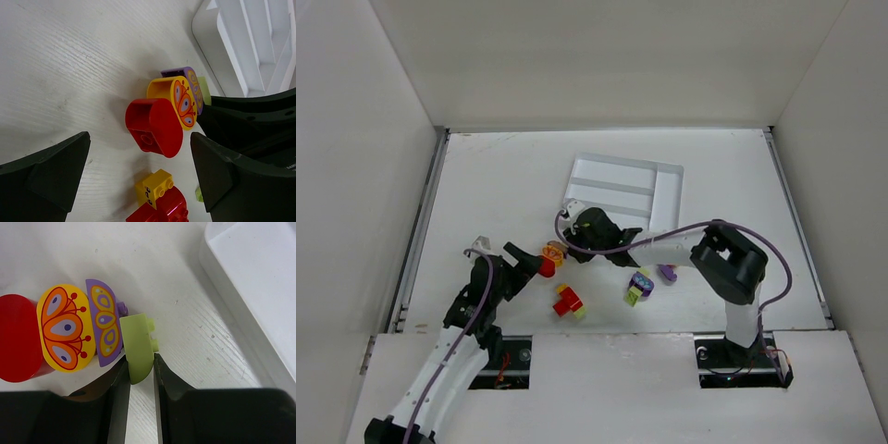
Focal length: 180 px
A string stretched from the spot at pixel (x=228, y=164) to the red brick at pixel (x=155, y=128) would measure 3.4 inches.
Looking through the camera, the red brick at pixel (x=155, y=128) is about 6.3 inches away.
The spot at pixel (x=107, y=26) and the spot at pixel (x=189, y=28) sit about 5.0 inches from each other.
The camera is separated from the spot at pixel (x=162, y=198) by 8.2 inches.
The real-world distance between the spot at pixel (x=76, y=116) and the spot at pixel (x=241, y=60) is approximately 13.2 inches.
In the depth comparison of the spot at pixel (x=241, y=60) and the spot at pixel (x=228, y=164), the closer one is the spot at pixel (x=228, y=164).
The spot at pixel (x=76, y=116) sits 6.4 inches from the camera.
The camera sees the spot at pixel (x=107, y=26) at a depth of 6.5 inches.
